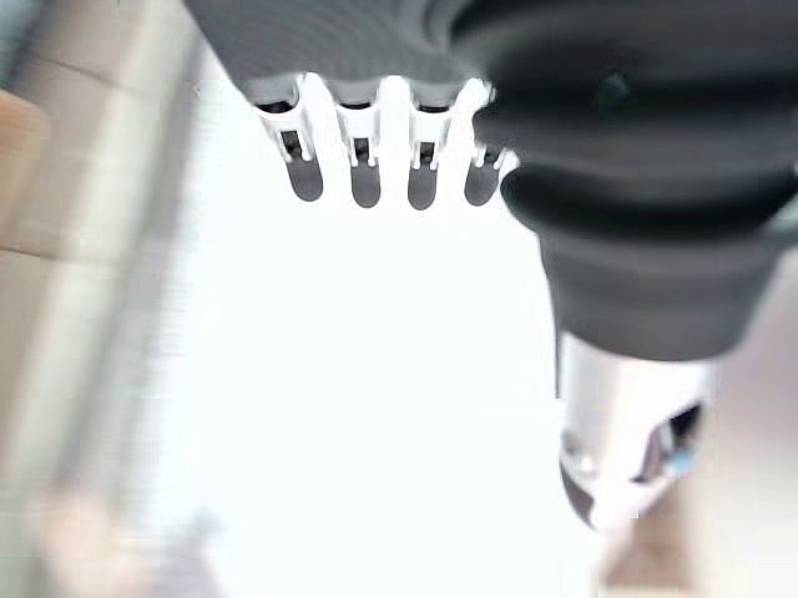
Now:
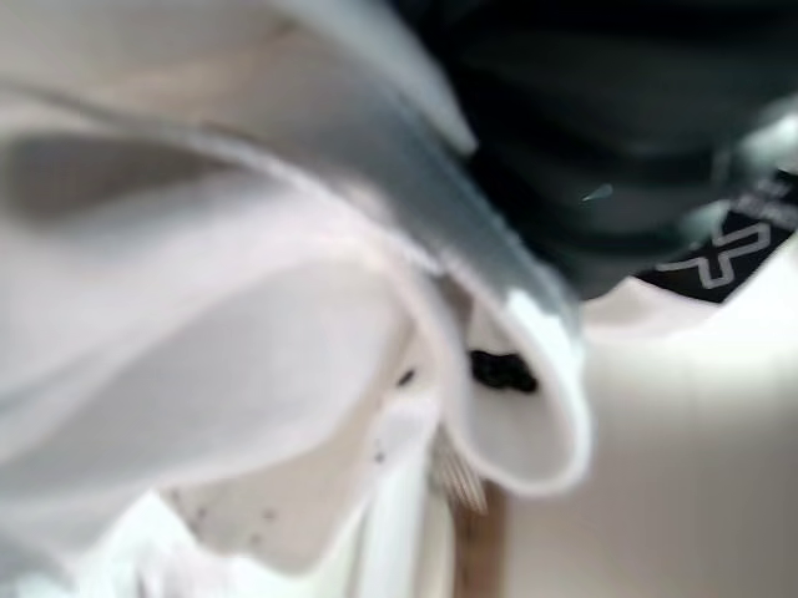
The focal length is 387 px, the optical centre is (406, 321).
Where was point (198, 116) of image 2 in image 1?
out of view
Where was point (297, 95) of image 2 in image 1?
out of view
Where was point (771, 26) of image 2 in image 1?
on the gripper
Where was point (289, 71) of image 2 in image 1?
out of view
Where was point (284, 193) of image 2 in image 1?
out of view
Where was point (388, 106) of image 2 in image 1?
out of view
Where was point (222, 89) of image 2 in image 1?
out of view
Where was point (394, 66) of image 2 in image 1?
out of view
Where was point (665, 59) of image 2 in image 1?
on the gripper
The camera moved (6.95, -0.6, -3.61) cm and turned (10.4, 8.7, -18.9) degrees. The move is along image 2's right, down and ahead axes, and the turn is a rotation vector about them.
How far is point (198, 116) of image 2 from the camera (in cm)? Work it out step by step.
In image 1: out of view, so can't triangulate
Estimated depth ≈ 6.5 cm
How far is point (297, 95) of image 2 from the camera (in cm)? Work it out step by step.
In image 1: out of view, so can't triangulate
Estimated depth ≈ 6.9 cm
